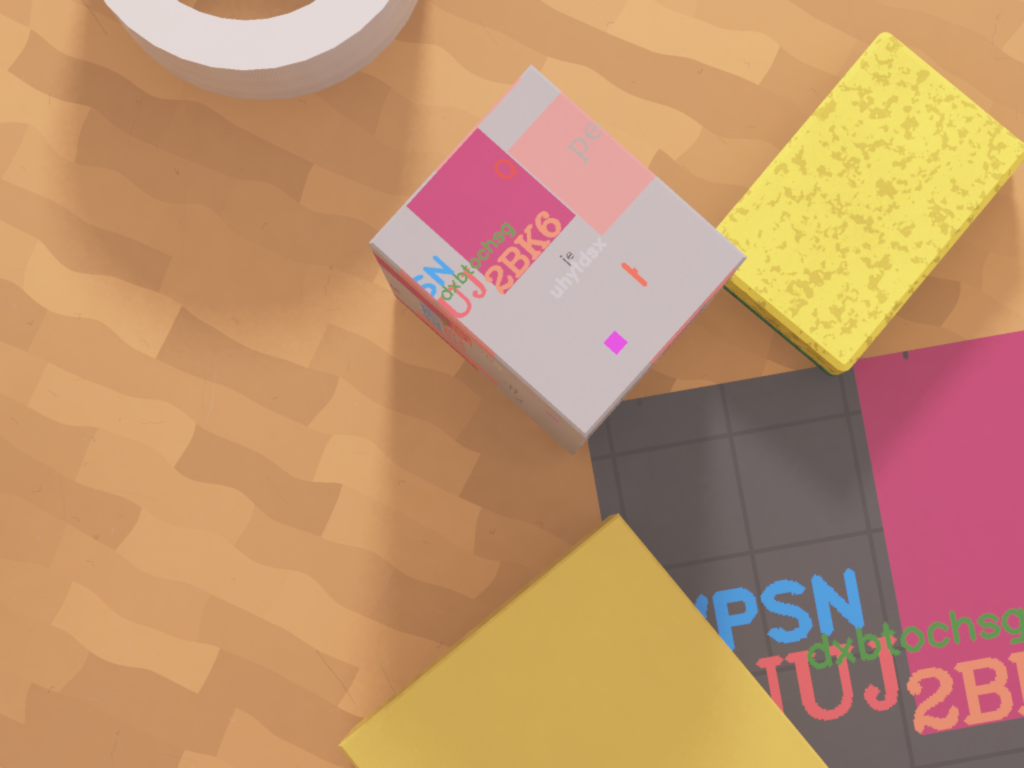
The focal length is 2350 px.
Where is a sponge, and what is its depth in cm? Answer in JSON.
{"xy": [865, 204], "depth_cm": 70.4}
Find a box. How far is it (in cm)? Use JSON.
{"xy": [552, 259], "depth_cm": 59.6}
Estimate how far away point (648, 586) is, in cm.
65.9
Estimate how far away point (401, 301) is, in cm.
72.4
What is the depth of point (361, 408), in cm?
72.6
